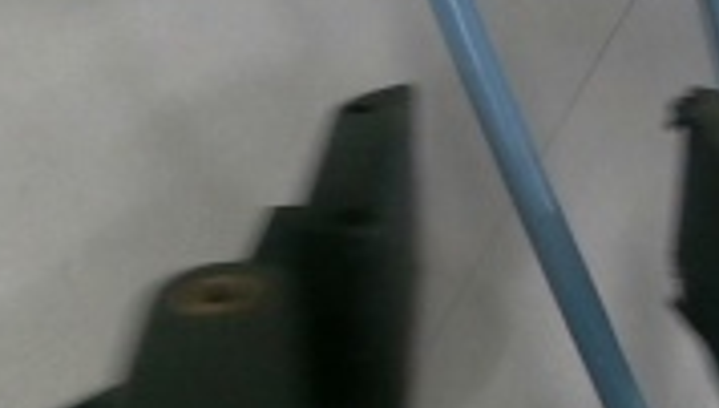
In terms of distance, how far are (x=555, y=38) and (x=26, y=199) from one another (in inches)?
3.12

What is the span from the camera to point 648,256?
12.4cm

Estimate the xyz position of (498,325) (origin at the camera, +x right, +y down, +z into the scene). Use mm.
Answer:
(19, 16, 116)

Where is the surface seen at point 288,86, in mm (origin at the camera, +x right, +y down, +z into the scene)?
(-9, -16, 123)

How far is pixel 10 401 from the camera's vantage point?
101 millimetres

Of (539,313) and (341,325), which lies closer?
(341,325)

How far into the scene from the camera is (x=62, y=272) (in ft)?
0.353

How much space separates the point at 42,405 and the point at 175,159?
0.034 metres

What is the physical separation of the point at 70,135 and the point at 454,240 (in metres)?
0.050

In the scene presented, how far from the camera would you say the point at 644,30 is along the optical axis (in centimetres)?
14.1

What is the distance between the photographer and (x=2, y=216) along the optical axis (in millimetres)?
109

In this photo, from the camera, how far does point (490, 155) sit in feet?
0.412

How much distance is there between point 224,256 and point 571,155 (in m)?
0.053

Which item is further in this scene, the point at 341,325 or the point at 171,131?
the point at 171,131

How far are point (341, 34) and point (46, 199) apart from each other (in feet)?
0.150

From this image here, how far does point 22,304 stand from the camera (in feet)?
0.346

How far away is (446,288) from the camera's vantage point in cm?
11.6

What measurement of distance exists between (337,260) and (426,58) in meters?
0.057

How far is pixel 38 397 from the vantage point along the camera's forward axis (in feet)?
0.334

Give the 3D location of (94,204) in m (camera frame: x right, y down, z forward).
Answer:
(-0.031, 0.000, 0.112)
